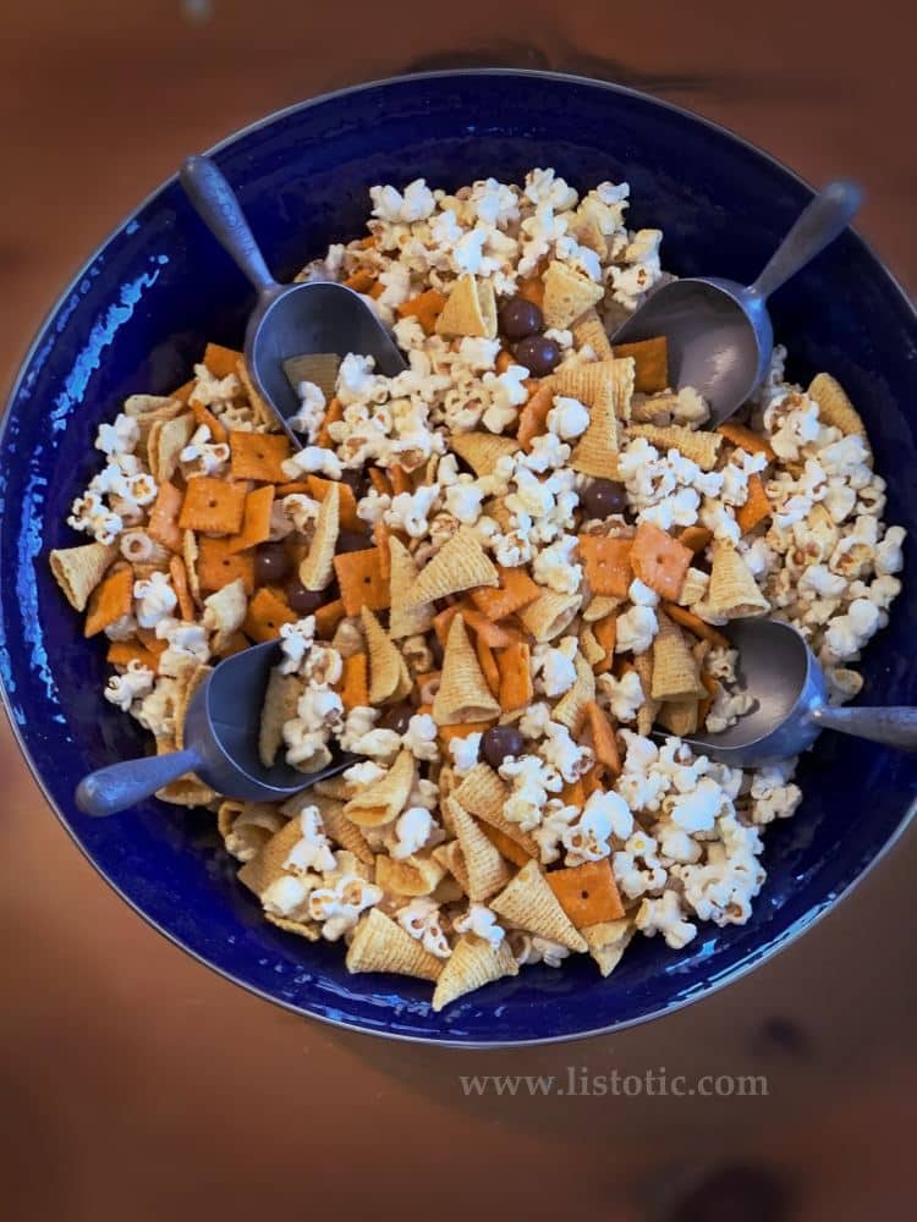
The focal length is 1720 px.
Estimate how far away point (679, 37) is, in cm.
76.9
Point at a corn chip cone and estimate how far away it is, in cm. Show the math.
Location: (323, 543)
Opposite edges: (312, 589), (336, 484)
Apparent size = √((336 − 312)² + (589 − 484)²) = 108 px
Physical size ≈ 4.2 cm
Depth = focal length × physical size / apparent size = 1720 × 4.2 / 108 = 66.9 cm
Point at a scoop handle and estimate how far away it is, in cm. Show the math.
Location: (225, 218)
Opposite edges: (188, 158), (268, 290)
Apparent size = √((268 − 188)² + (290 − 158)²) = 154 px
Physical size ≈ 6.0 cm
Depth = focal length × physical size / apparent size = 1720 × 6.0 / 154 = 67.0 cm
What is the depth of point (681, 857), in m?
0.640
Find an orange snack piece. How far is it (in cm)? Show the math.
Location: (660, 560)
Opposite edges: (641, 522), (677, 598)
Apparent size = √((677 − 641)² + (598 − 522)²) = 84 px
Physical size ≈ 3.2 cm
Depth = focal length × physical size / apparent size = 1720 × 3.2 / 84 = 65.5 cm
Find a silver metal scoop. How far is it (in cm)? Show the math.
Location: (284, 303)
Opposite edges: (184, 164), (389, 376)
Apparent size = √((389 − 184)² + (376 − 164)²) = 295 px
Physical size ≈ 11.9 cm
Depth = focal length × physical size / apparent size = 1720 × 11.9 / 295 = 69.4 cm
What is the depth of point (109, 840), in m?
0.635
